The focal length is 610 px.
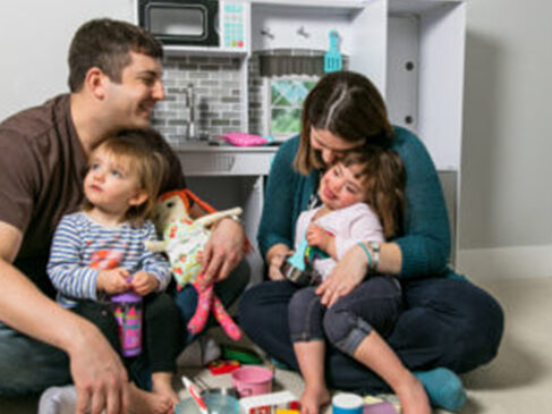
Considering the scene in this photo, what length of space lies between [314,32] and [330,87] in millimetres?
1249

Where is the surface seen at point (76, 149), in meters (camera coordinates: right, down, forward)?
(-0.56, -0.16, 1.70)

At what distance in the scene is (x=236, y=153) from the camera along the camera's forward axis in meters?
2.34

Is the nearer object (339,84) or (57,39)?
(339,84)

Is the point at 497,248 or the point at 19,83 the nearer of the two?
the point at 19,83

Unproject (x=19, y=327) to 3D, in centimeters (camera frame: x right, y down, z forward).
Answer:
(-57, 27, 135)

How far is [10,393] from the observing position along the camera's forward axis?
1525mm

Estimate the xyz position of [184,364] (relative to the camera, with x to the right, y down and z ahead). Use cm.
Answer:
(-29, 50, 191)

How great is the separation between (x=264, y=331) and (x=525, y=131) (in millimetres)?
1955

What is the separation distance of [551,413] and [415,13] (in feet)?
6.16

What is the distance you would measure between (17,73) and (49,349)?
1.48 meters

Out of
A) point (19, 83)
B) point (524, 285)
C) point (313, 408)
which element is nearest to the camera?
point (313, 408)

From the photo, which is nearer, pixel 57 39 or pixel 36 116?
pixel 36 116

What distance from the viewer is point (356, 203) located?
1.75 m

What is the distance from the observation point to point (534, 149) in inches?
121

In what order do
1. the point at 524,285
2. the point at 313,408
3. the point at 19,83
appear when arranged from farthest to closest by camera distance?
1. the point at 524,285
2. the point at 19,83
3. the point at 313,408

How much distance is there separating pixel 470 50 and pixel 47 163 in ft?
7.06

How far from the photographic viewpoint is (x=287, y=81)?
109 inches

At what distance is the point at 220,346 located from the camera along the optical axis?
1.97 meters

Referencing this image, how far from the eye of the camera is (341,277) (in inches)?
64.1

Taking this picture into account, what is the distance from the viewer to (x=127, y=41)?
5.64ft

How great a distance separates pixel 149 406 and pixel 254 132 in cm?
162

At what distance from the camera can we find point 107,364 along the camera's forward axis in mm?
1245
